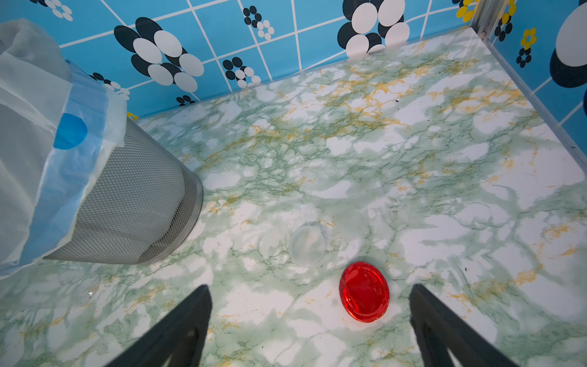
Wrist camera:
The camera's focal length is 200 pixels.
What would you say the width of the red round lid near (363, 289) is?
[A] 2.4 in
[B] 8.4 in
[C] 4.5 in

A

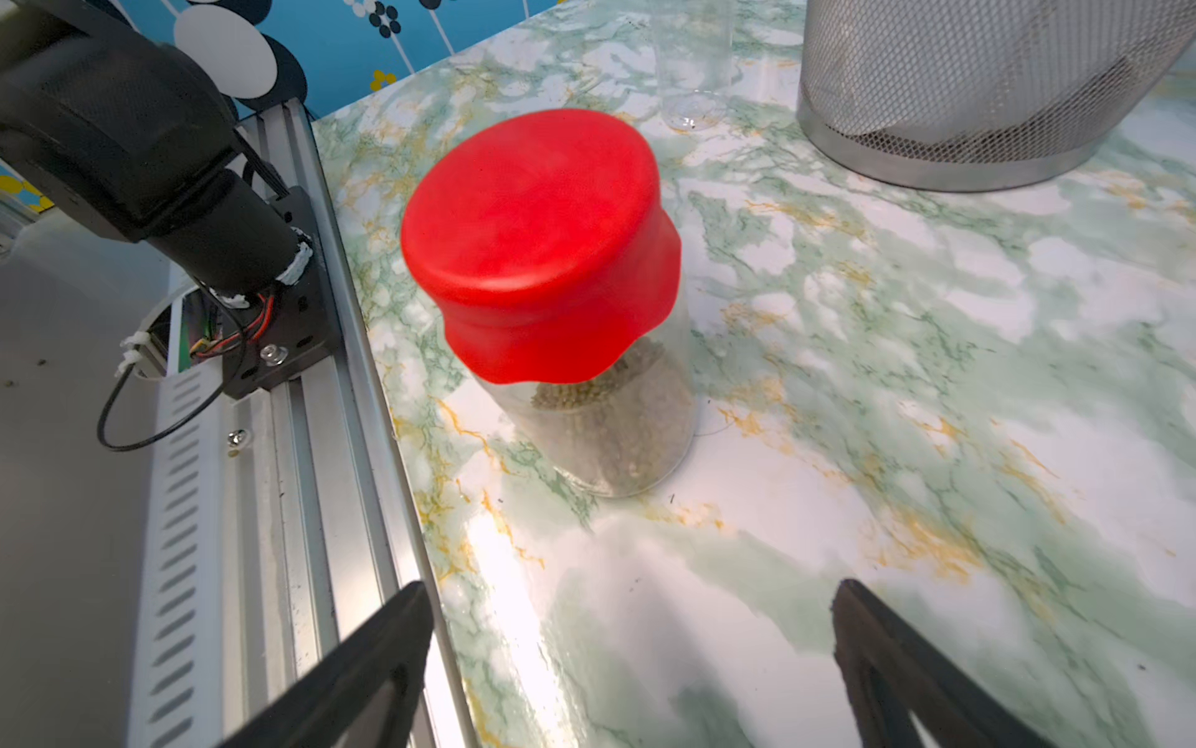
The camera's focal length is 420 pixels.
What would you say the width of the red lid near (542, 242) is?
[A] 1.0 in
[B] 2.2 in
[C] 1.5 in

B

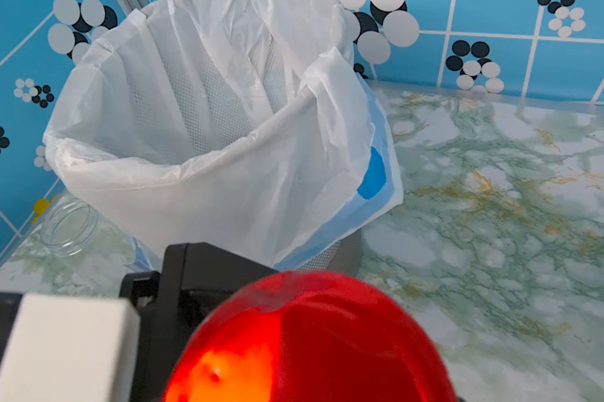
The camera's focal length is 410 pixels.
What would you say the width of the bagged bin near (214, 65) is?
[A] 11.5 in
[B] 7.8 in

B

